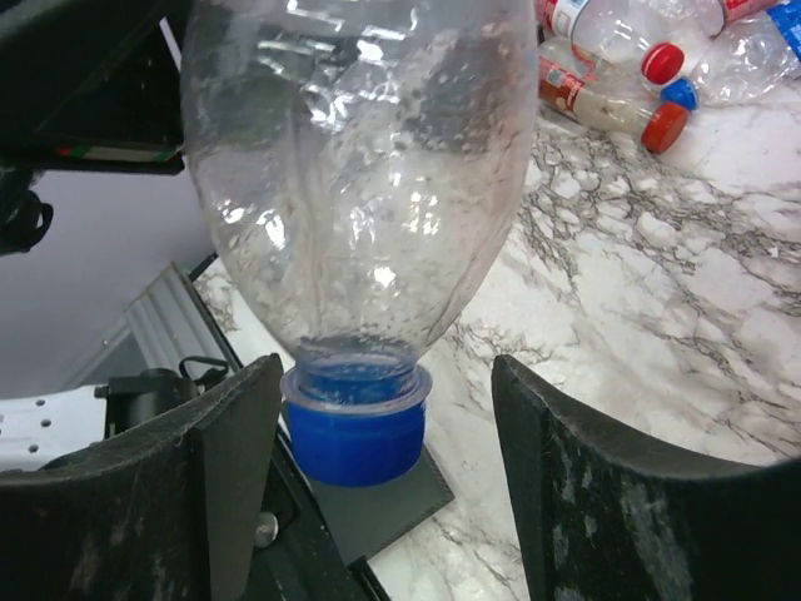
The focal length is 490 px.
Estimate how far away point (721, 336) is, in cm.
36.0
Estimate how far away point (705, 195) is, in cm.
40.7
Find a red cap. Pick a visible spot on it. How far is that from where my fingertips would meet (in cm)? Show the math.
Where the fingertips would meet: pixel (385, 368), depth ≈ 14.9 cm
Red cap: pixel (663, 61), depth ≈ 42.6 cm
Ahead = object depth − fingertip depth = 42.6 − 14.9 = 27.7 cm
Right of the fingertips ≈ 23.4 cm
Down from the fingertips ≈ -23.2 cm
Straight-line distance = √(ahead² + right² + down²) = √(27.7² + 23.4² + (-23.2)²) = 43.0 cm
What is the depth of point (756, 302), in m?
0.360
